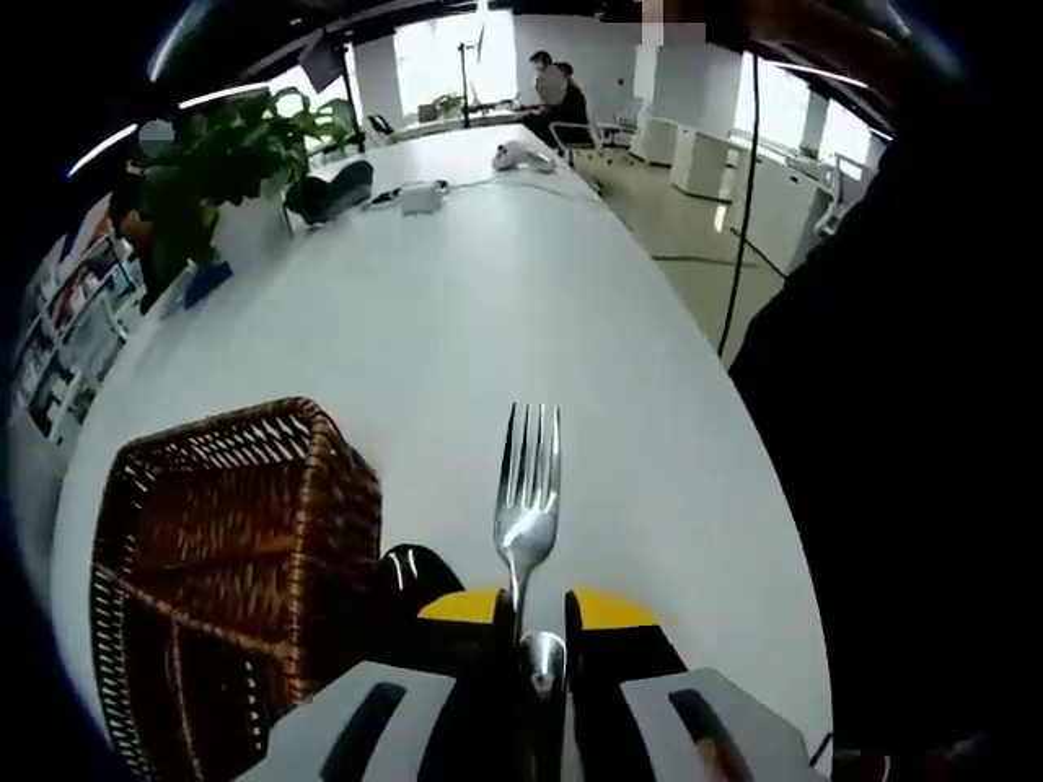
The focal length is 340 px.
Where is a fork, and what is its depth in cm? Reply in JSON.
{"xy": [530, 471], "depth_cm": 15.4}
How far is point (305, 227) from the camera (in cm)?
41.6
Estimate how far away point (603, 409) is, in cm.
17.5
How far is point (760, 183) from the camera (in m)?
1.464
